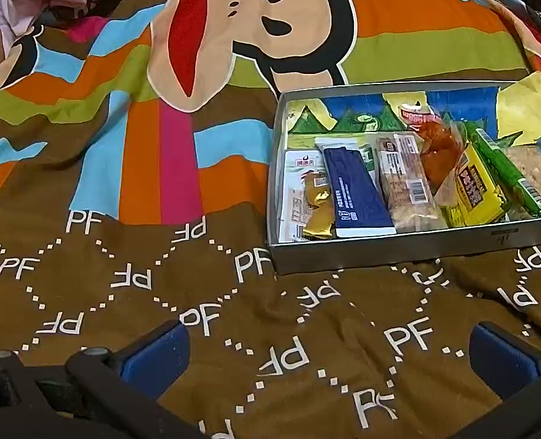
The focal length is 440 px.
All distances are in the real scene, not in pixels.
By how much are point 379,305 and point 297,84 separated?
13.21 inches

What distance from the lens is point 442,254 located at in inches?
12.62

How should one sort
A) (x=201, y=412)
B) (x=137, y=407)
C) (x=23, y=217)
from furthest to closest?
(x=23, y=217), (x=201, y=412), (x=137, y=407)

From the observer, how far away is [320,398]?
22.2 cm

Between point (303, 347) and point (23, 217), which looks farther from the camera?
point (23, 217)

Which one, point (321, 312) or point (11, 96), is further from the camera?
point (11, 96)

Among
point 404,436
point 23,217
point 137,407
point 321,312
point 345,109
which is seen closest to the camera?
point 137,407

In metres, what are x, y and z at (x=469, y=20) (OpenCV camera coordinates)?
(0.286, -0.299, 0.554)

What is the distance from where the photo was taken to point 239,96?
0.498 metres

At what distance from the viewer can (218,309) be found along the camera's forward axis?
30.1cm

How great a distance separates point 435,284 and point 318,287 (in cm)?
8.7

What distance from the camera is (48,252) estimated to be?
1.047 ft

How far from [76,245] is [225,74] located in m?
0.284

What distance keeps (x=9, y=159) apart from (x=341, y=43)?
43.4 cm

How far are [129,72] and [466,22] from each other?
473 mm

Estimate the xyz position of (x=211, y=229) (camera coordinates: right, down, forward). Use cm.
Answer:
(-5.0, 0.8, 36.8)

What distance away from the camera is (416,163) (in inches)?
14.52

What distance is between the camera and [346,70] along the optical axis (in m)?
0.540

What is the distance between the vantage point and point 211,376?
0.250 metres

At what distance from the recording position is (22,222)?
13.04 inches

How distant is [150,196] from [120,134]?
10.5cm

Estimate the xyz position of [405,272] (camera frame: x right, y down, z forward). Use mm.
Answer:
(102, 41, 321)

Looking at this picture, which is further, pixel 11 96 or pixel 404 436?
pixel 11 96
